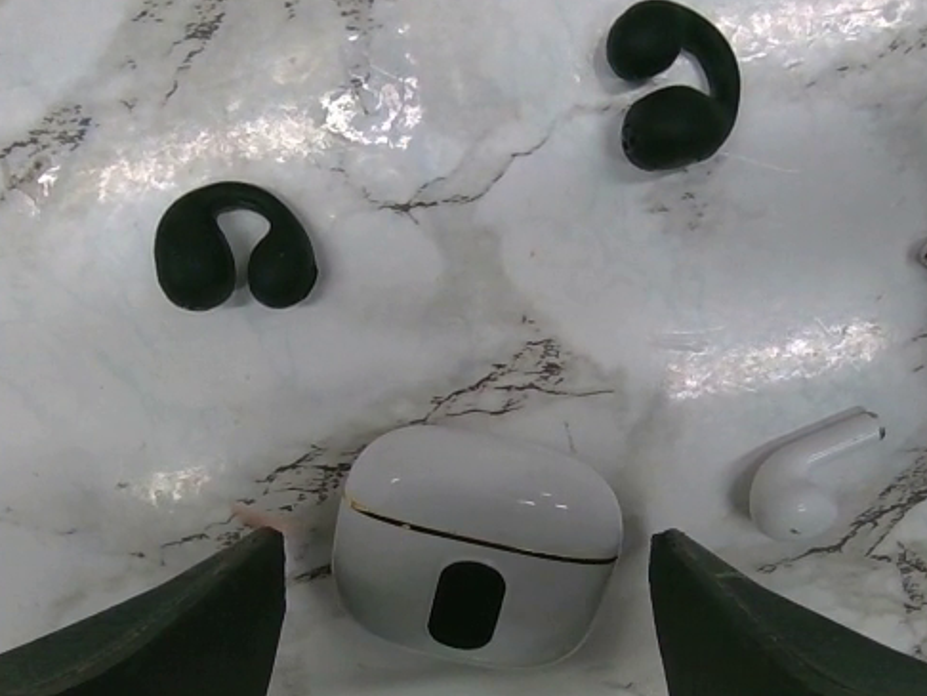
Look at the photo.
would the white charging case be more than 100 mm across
no
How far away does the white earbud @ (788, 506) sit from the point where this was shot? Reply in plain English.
Estimated at 147 mm.
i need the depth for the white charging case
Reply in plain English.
Close to 138 mm.
